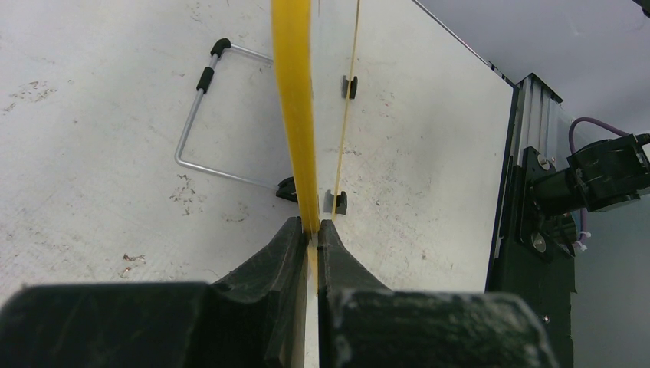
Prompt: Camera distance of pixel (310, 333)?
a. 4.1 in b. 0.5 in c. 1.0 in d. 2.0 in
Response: d. 2.0 in

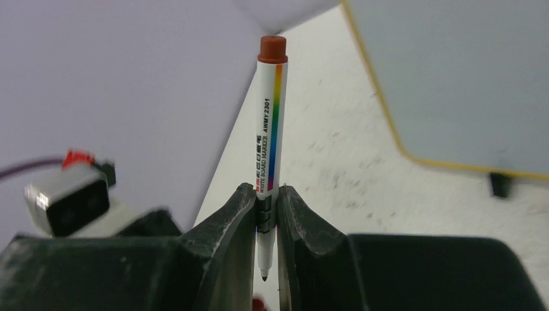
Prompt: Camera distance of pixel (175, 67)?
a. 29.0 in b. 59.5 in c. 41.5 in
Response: a. 29.0 in

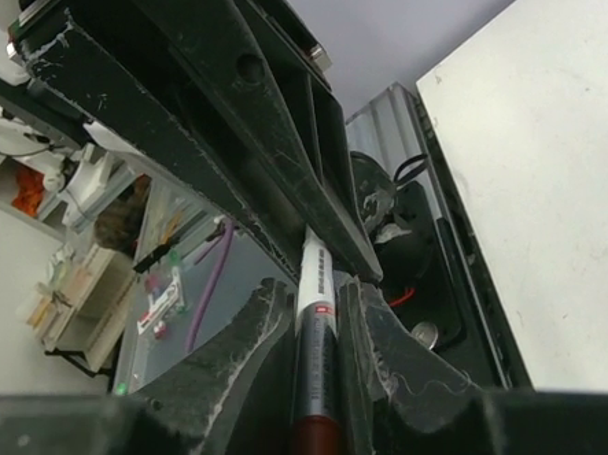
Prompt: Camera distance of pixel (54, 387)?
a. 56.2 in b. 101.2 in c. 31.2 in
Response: b. 101.2 in

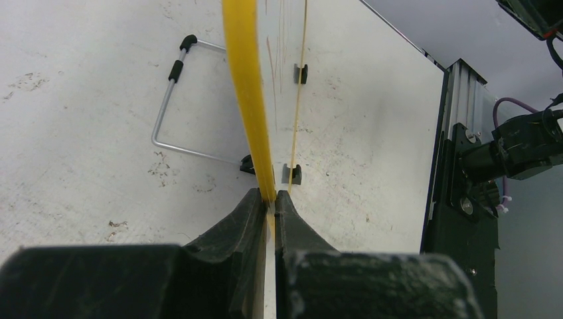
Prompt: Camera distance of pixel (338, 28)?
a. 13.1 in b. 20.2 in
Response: b. 20.2 in

